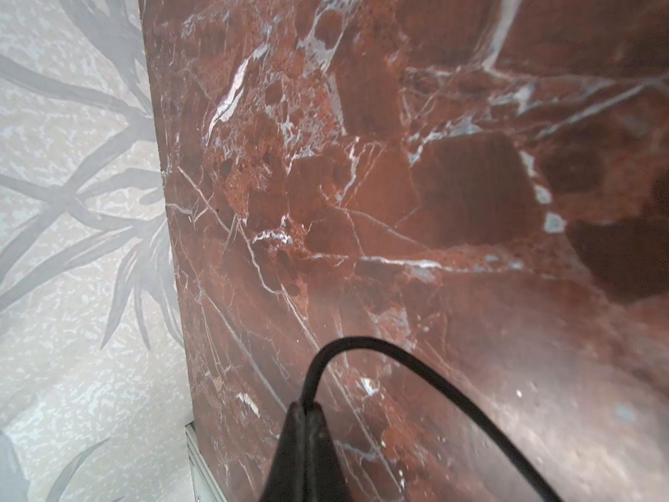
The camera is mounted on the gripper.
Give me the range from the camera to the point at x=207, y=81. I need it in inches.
The z-distance from the camera to the point at x=207, y=81 is 9.7 inches.
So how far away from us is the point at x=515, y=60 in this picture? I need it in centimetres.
The camera is separated from the point at x=515, y=60 by 10.2 centimetres.
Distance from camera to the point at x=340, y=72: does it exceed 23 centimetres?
Nope.
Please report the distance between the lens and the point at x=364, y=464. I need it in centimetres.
Measured from the camera, the point at x=364, y=464 is 18.7 centimetres away.
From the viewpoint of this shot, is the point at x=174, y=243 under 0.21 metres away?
Nope.
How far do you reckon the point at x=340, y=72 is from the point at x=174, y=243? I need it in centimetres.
From the point at x=340, y=72 to the point at x=174, y=243 it is 35.5 centimetres.
